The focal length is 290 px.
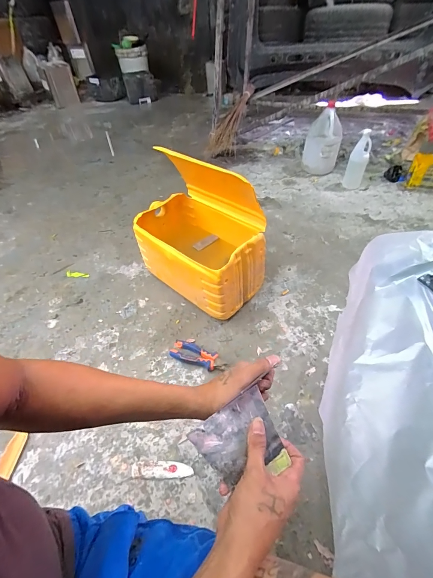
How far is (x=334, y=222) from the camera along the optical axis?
1.262 m

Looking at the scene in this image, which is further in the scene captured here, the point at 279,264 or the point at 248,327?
the point at 279,264

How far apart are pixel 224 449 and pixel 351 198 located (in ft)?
4.471

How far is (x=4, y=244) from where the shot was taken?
4.188ft

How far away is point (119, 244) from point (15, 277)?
409 millimetres

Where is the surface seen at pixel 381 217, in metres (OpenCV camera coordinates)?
(0.718, -0.314, 1.273)

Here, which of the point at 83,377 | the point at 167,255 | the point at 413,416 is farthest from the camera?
the point at 167,255

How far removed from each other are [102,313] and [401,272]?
34.40 inches

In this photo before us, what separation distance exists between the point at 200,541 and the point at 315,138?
1615 mm

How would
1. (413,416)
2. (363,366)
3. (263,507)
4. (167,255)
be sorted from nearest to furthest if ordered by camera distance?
(263,507), (413,416), (363,366), (167,255)

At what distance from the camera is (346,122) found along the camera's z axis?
76.81 inches

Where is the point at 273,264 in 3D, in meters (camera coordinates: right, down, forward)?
(0.216, -0.091, 1.099)

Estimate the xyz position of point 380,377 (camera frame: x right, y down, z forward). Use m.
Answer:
(0.305, 0.164, 0.542)

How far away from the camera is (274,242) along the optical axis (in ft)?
3.923

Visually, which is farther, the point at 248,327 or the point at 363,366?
the point at 248,327

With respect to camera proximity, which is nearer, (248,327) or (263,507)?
(263,507)

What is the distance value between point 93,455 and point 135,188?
1347mm

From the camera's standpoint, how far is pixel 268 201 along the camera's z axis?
1.409m

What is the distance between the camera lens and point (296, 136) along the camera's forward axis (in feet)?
6.372

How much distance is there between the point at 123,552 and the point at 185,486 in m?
0.383

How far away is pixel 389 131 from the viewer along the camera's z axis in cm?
188.7

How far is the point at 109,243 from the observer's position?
125.4cm

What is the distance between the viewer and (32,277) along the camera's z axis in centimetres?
112.7
